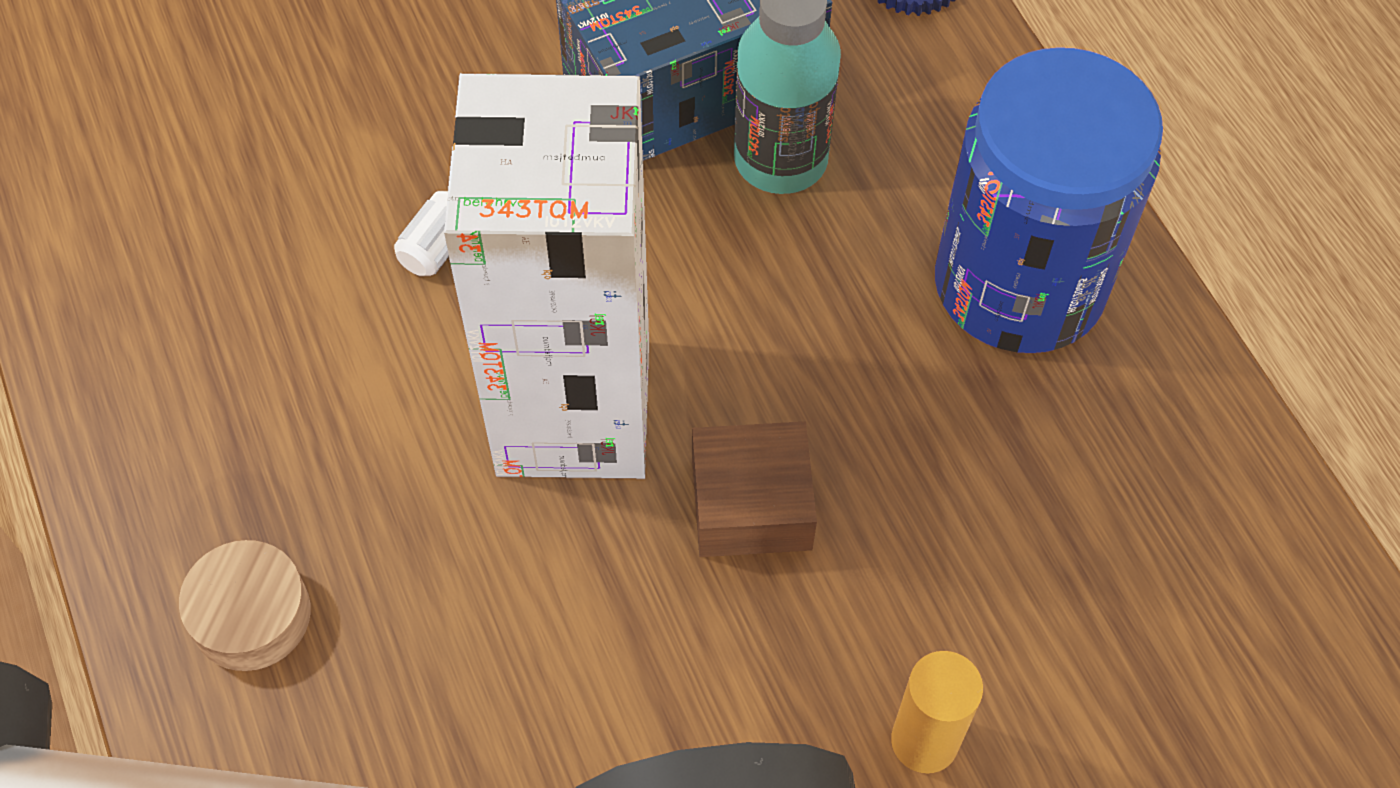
Check whether the distance from the camera to the box at (553,269) exceeds 400 millimetres. Yes or no? yes
Estimate the distance from the camera to the cylinder at (245,605). Spell it out. seven hundred forty-seven millimetres
From where this photo was taken, how far away is the bottle at (786,96)? Spell it out. eight hundred eleven millimetres
How far apart, point to point, are the spot at (374,372) and the block at (753,489)? Spell it out. one hundred ninety-four millimetres
I need to know which is nearer the camera, the spot at (1088,38) or the block at (753,489). the block at (753,489)
How far away from the viewer does the spot at (941,649) sit? Spell it out. seven hundred sixty-three millimetres
For this image, determine the depth of the spot at (987,310). Spell it out. eight hundred eight millimetres
